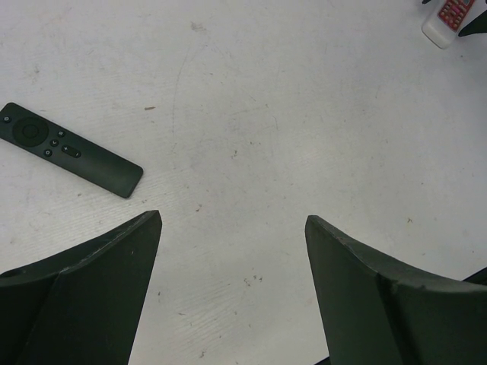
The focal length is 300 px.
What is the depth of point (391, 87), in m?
0.449
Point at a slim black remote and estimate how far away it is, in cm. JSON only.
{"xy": [26, 129], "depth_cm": 29.9}
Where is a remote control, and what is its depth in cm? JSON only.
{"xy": [442, 26], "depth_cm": 48.9}
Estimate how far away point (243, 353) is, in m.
0.325
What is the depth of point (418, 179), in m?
0.430
